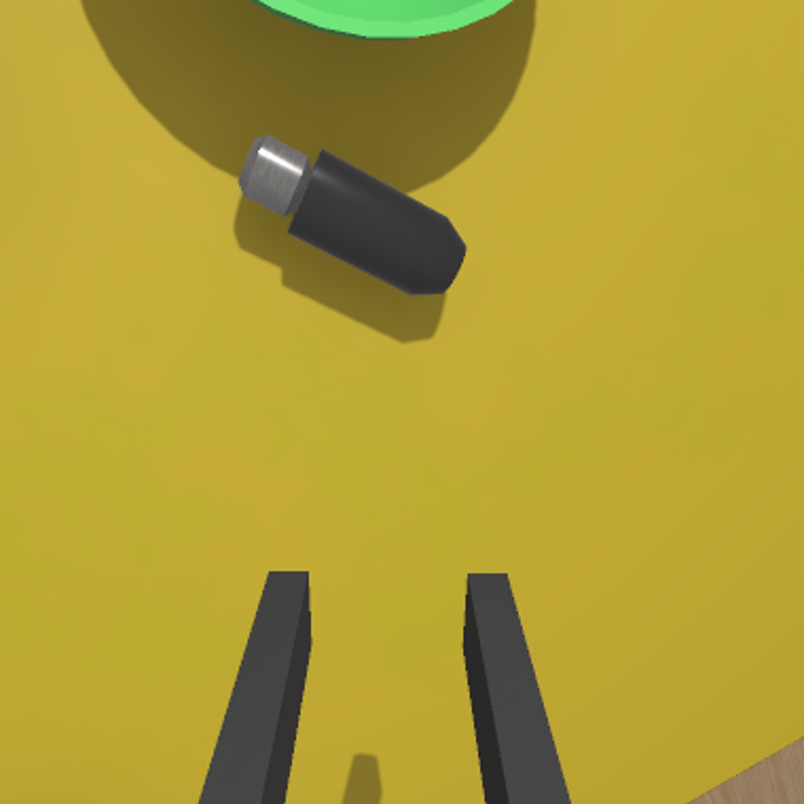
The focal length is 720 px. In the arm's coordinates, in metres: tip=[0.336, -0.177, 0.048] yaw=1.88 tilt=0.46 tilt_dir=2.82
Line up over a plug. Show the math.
Plug: pixel (354, 216)
Going straight down, the gripper lands at: (316, 551)
Gap right in the image ≈ 0.004 m
Gap up in the image ≈ 0.078 m
Image right, in the arm's axes = (cos(yaw), sin(yaw)) = (cos(1.88), sin(1.88)) = (-0.304, 0.953)
Image up, in the arm's axes = (-sin(yaw), cos(yaw)) = (-0.953, -0.304)
Move = gap right × image right + gap up × image up = 0.004 × (-0.304, 0.953) + 0.078 × (-0.953, -0.304) = (-0.076, -0.020) m
Goal = tip + move = (0.336, -0.177) + (-0.076, -0.020) = (0.260, -0.197) m
Length of the move = √((-0.076)² + (-0.020)²) = 0.079 m
Already lined up (within 0.02 m)? 0.079 ≥ 0.02, so no
